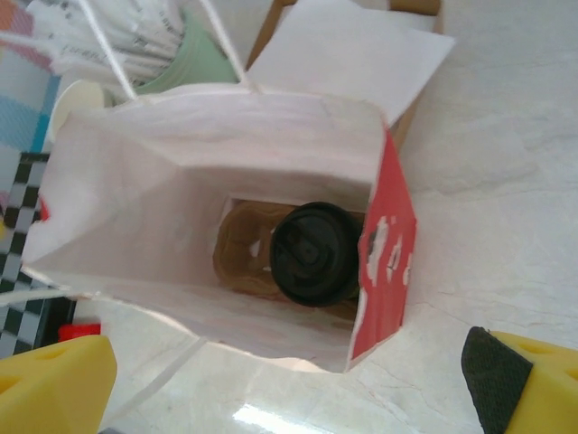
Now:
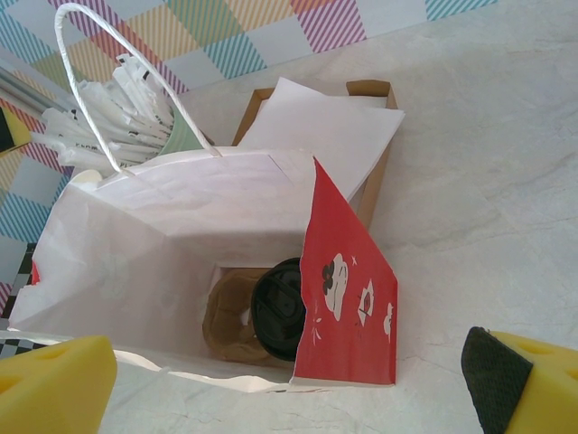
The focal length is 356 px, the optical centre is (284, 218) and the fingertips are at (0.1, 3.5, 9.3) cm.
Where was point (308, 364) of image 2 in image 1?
[358, 344]
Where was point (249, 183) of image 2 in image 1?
[286, 123]
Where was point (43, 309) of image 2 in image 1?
[56, 248]
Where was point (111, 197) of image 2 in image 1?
[123, 125]
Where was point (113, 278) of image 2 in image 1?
[125, 212]
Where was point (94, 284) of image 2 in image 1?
[106, 220]
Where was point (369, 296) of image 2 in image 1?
[397, 251]
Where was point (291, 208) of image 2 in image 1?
[327, 152]
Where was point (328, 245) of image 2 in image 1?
[378, 212]
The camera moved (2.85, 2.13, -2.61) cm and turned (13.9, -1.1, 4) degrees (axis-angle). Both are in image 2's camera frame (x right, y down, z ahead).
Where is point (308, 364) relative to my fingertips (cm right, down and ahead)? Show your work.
Same point in image 1: (358, 344)
Lens distortion: small
Without the rotation = (358, 344) rotated by (-13.9, 1.1, -4) degrees = (388, 447)
Disparity in y = 447 - 364 = 83 px
Pixels from centre = 447 - 218 = 229 px
Depth = (focal length × move down - pixels from centre × move ahead) / disparity = (356 × 2.13 - 229 × (-2.61)) / 83 = (758.28 - (-597.69)) / 83 = 1355.97 / 83 = 16.3 cm
Right of the camera = (x - centre x) × depth / focal length = (308 - 284) × 16.3 / 356 = 1.1 cm
Down from the camera = (y - centre y) × depth / focal length = (364 - 218) × 16.3 / 356 = 6.7 cm
Offset = (right, down, depth) - fingertips = (1.1, 6.7, 16.3) - (0.1, 3.5, 9.3) = (1.0, 3.2, 7.0) cm
Is that point where the fingertips would close? no
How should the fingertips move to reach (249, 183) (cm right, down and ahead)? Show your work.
Same point in image 1: (286, 123)
Lens distortion: small
Without the rotation = (286, 123) rotated by (-13.9, 1.1, -4) degrees = (289, 211)
Disparity in x = 289 - 249 = 40 px
Pixels from centre = 289 - 284 = 5 px
Depth = (focal length × move right - pixels from centre × move ahead) / disparity = (356 × 2.85 - 5 × (-2.61)) / 40 = (1014.6 - (-13.05)) / 40 = 1027.65 / 40 = 25.7 cm
Right of the camera = (x - centre x) × depth / focal length = (249 - 284) × 25.7 / 356 = -2.5 cm
Down from the camera = (y - centre y) × depth / focal length = (183 - 218) × 25.7 / 356 = -2.5 cm
Offset = (right, down, depth) - fingertips = (-2.5, -2.5, 25.7) - (0.1, 3.5, 9.3) = (-2.6, -6.0, 16.4) cm
Is that point where the fingertips would close? no
